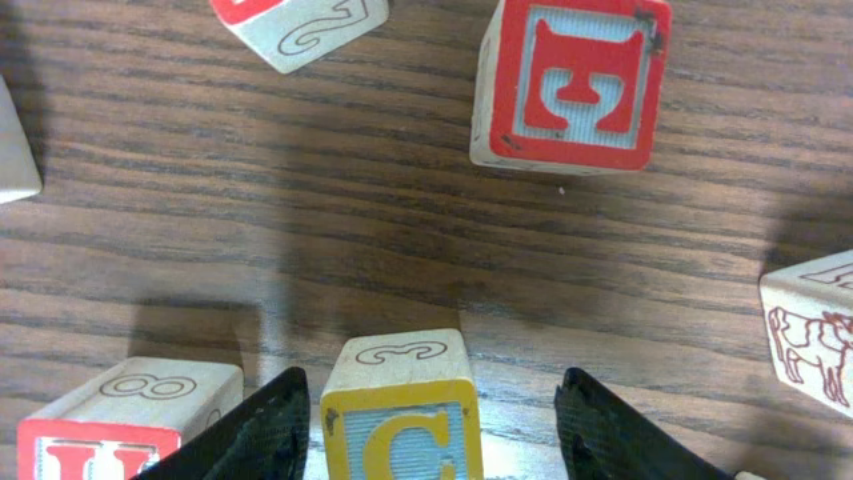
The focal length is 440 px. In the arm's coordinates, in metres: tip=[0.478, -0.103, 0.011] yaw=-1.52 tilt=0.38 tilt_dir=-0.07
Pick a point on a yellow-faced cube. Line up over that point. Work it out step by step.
Yellow-faced cube: at (397, 404)
Where the gripper would land: (425, 394)
Gap right in the image ~ -0.006 m
Gap up in the image ~ 0.005 m (as if seen from straight overhead; perspective puts the point's pixel below the landing spot)
Image right, in the arm's axes = (cos(yaw), sin(yaw)) = (cos(-1.52), sin(-1.52)) = (0.051, -0.999)
Image up, in the arm's axes = (-sin(yaw), cos(yaw)) = (0.999, 0.051)
Move = gap right * image right + gap up * image up = -0.006 * (0.051, -0.999) + 0.005 * (0.999, 0.051) = (0.005, 0.006) m
Target = tip + move = (0.478, -0.103) + (0.005, 0.006) = (0.483, -0.097) m
Distance to move = sqrt(0.005**2 + 0.006**2) = 0.008 m
Lined up to begin with (within 0.02 m)? 0.008 < 0.02, so yes
